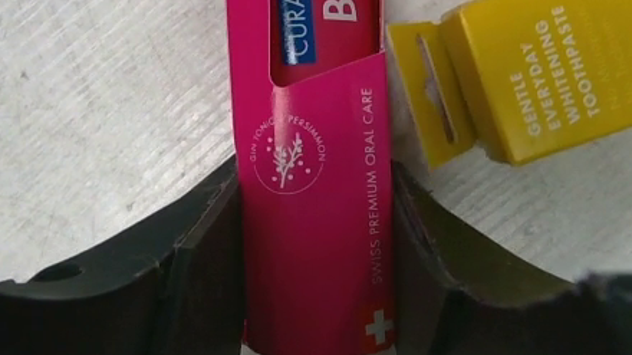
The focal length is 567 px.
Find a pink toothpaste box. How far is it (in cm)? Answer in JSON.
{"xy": [316, 31], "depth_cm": 12.5}
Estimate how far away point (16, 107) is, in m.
0.165
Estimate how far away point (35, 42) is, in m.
0.165
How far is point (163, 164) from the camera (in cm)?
16.2
